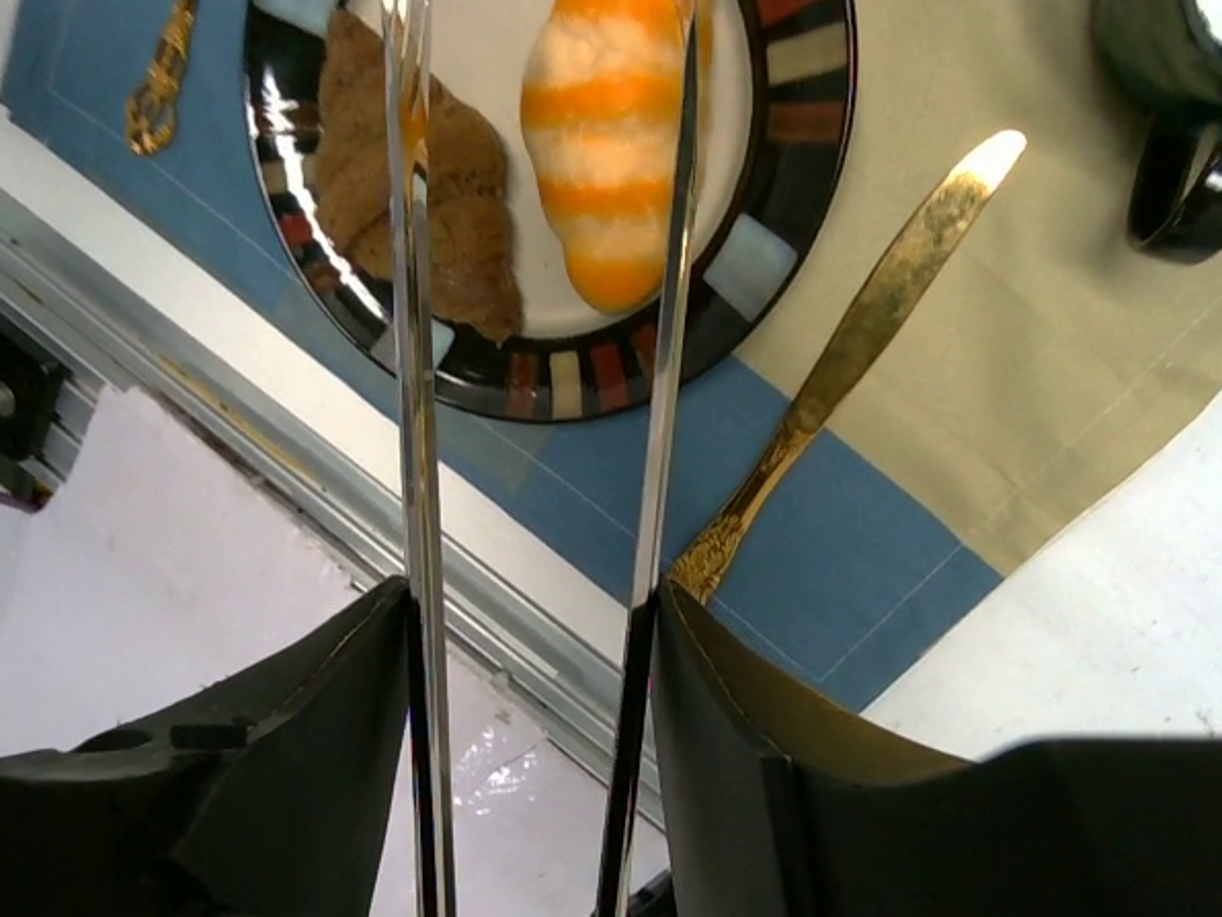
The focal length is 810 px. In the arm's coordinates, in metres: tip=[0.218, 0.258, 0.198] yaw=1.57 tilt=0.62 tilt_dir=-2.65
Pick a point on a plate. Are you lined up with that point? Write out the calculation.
Plate: at (786, 52)
Going straight down, the gripper lands at: (702, 393)
Gap right in the picture ~ 0.022 m
Gap up in the picture ~ 0.116 m
Picture right, in the arm's axes = (cos(yaw), sin(yaw)) = (cos(1.57), sin(1.57)) = (0.001, 1.000)
Picture up, in the arm's axes = (-sin(yaw), cos(yaw)) = (-1.000, 0.001)
Move = gap right * picture right + gap up * picture up = 0.022 * (0.001, 1.000) + 0.116 * (-1.000, 0.001) = (-0.116, 0.022) m
Target = tip + move = (0.218, 0.258) + (-0.116, 0.022) = (0.102, 0.280) m
Length of the move = sqrt((-0.116)**2 + 0.022**2) = 0.118 m
Lined up (within 0.02 m)? 0.118 >= 0.02, so no
